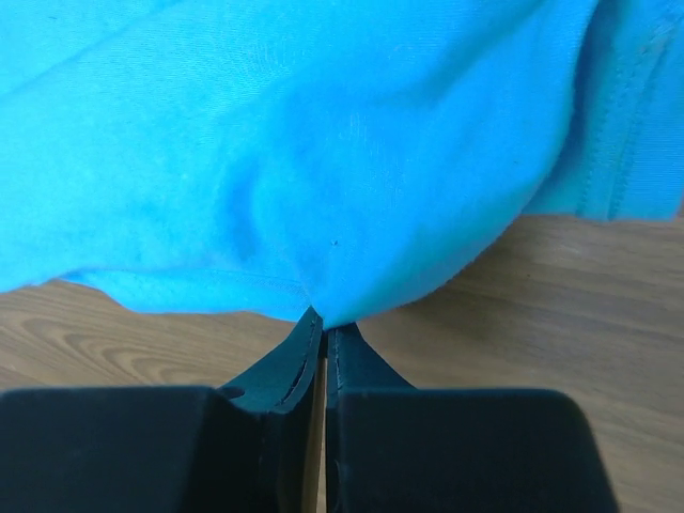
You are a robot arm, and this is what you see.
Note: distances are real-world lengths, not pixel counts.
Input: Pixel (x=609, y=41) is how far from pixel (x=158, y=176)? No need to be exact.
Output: 15 cm.
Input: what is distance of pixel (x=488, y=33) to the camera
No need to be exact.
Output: 11 cm.
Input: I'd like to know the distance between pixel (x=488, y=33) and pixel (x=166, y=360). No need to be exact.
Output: 21 cm.
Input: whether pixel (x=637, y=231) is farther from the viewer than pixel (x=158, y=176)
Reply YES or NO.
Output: NO.
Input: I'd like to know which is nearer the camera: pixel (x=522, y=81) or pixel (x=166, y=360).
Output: Pixel (x=522, y=81).
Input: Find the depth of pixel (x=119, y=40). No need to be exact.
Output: 15 cm.
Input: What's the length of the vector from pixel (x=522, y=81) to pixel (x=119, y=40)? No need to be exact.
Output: 14 cm.
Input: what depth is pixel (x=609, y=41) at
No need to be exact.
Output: 11 cm.
